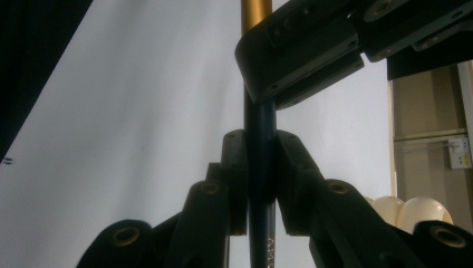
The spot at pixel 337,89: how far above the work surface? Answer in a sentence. Relative to the work surface, the height of the spot at pixel 337,89 is 0.0cm.
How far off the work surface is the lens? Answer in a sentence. The camera is 14.7cm above the work surface.
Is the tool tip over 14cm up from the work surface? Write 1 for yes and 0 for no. 0
